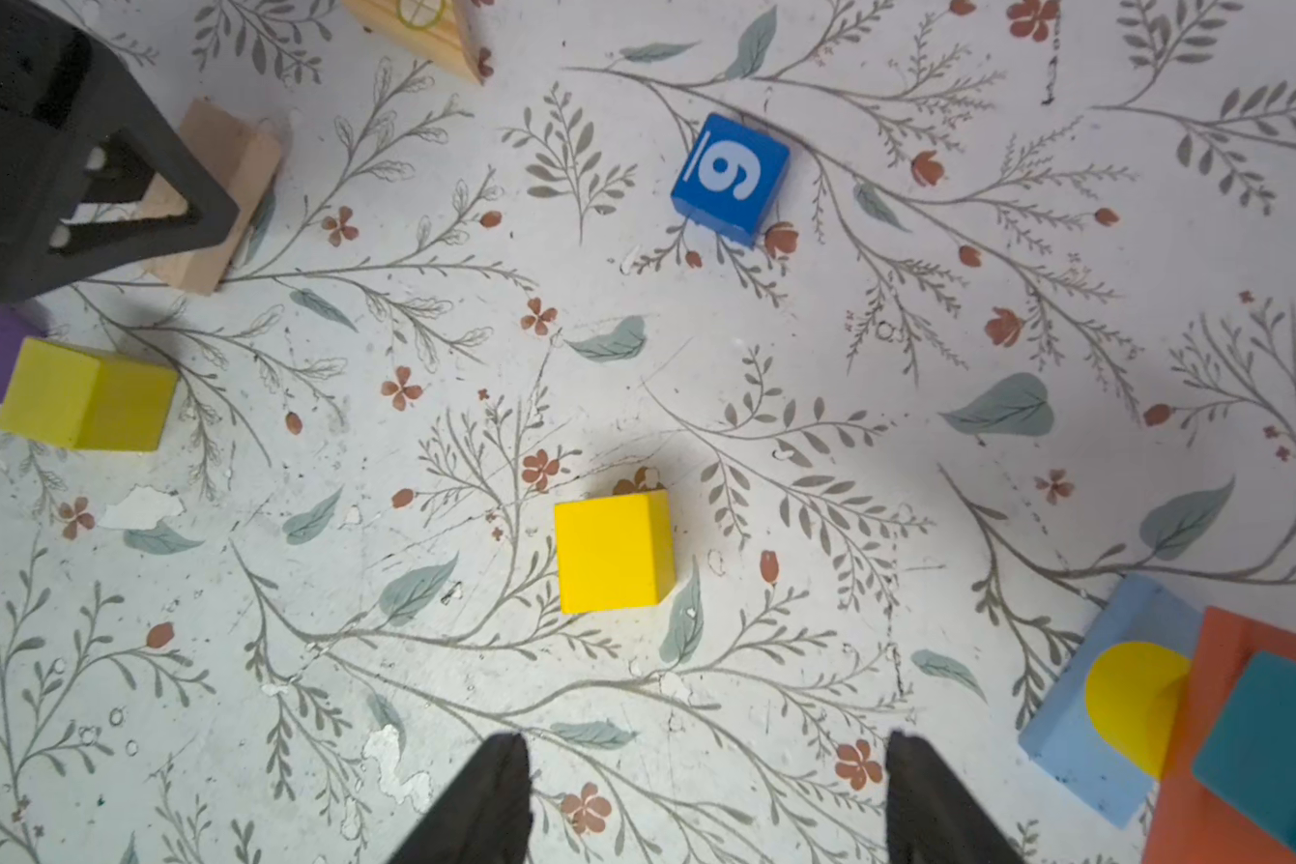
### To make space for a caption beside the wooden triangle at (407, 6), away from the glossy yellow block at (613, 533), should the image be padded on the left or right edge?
left

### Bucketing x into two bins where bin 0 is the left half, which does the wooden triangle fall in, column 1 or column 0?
column 0

